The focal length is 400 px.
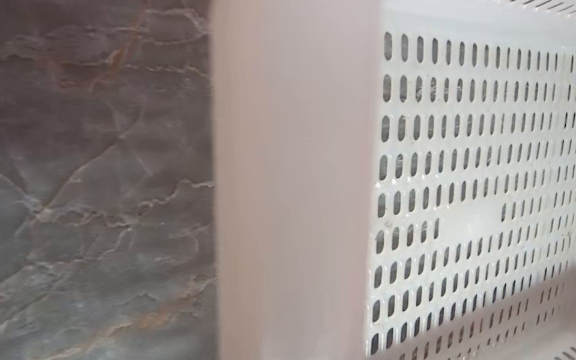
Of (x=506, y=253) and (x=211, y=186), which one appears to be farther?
(x=506, y=253)

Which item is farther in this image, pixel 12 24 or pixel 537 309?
pixel 537 309

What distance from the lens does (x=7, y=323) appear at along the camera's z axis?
0.13 m

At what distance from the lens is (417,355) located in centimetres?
21.2

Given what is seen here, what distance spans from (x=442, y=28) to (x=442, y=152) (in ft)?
0.18

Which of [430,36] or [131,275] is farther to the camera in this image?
[430,36]

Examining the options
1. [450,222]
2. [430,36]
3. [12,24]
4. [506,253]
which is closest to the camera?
[12,24]

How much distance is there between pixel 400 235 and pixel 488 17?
10.8cm

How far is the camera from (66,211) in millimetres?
138

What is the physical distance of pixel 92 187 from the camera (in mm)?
141

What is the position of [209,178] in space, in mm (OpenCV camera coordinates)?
(-30, 0, 159)

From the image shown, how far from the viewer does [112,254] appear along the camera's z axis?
0.14 meters

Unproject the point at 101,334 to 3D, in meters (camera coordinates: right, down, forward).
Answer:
(-0.067, 0.052, 0.147)

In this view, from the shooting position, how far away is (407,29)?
174 mm

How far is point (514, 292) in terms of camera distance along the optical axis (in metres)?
0.25

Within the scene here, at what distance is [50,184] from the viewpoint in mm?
135

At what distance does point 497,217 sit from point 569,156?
8.0 cm

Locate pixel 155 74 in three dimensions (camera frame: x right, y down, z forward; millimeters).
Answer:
(-47, -35, 146)

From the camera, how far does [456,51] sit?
192 mm

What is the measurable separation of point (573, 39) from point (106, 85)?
25.6 cm

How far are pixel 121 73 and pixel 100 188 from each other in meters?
0.04

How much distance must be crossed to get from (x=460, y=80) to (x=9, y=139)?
0.19m

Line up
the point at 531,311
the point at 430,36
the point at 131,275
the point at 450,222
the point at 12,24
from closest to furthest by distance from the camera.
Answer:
the point at 12,24 < the point at 131,275 < the point at 430,36 < the point at 450,222 < the point at 531,311
